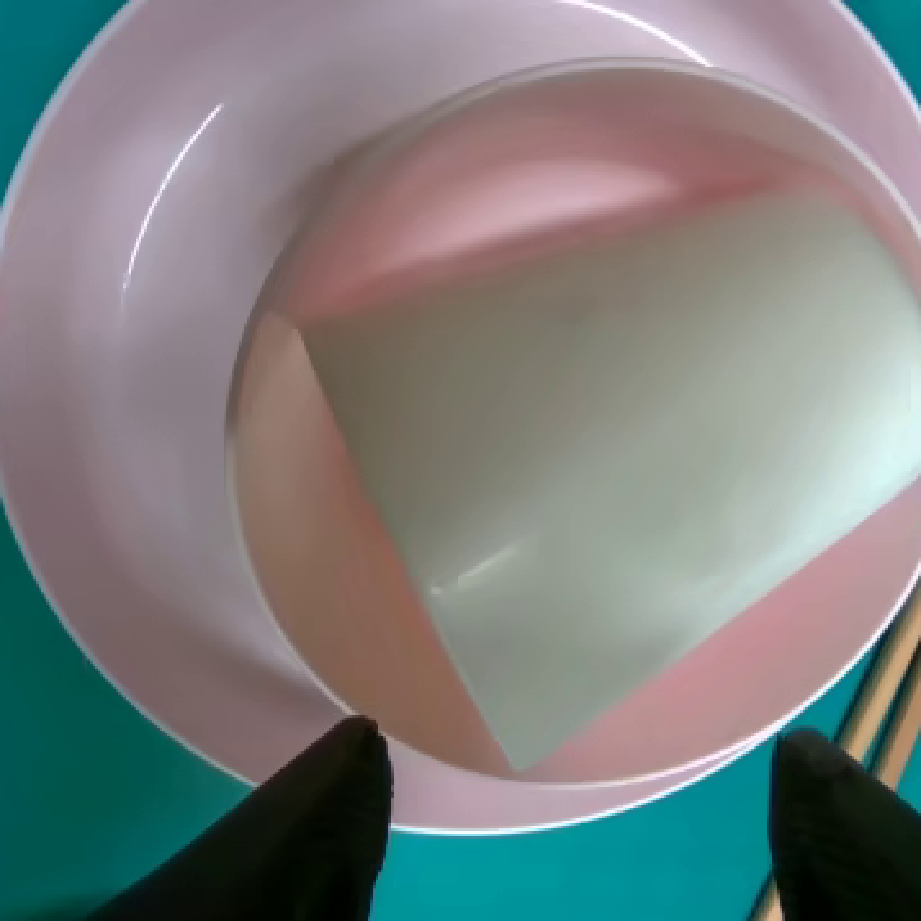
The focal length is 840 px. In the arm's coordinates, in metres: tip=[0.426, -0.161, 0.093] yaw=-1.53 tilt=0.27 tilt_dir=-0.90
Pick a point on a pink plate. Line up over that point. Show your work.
Pink plate: at (217, 99)
Going straight down, the gripper lands at: (486, 496)
Offset right in the picture ≈ -0.045 m
Offset up in the picture ≈ 0.078 m
Picture right, in the arm's axes = (cos(yaw), sin(yaw)) = (cos(-1.53), sin(-1.53)) = (0.041, -0.999)
Picture up, in the arm's axes = (-sin(yaw), cos(yaw)) = (0.999, 0.041)
Move = offset right × picture right + offset up × picture up = -0.045 × (0.041, -0.999) + 0.078 × (0.999, 0.041) = (0.076, 0.048) m
New position = tip + move = (0.426, -0.161) + (0.076, 0.048) = (0.502, -0.113) m
Distance to move = √(0.076² + 0.048²) = 0.090 m
Lined up already (within 0.02 m)? 0.090 ≥ 0.02, so no
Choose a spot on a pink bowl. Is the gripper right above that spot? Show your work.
Pink bowl: at (585, 145)
Going straight down, the gripper lands at: (486, 496)
Offset right in the picture ≈ 0.016 m
Offset up in the picture ≈ 0.071 m
Picture right, in the arm's axes = (cos(yaw), sin(yaw)) = (cos(-1.53), sin(-1.53)) = (0.041, -0.999)
Picture up, in the arm's axes = (-sin(yaw), cos(yaw)) = (0.999, 0.041)
Move = offset right × picture right + offset up × picture up = 0.016 × (0.041, -0.999) + 0.071 × (0.999, 0.041) = (0.072, -0.013) m
New position = tip + move = (0.426, -0.161) + (0.072, -0.013) = (0.498, -0.174) m
Distance to move = √(0.072² + (-0.013)²) = 0.073 m
Lined up (within 0.02 m)? 0.073 ≥ 0.02, so no
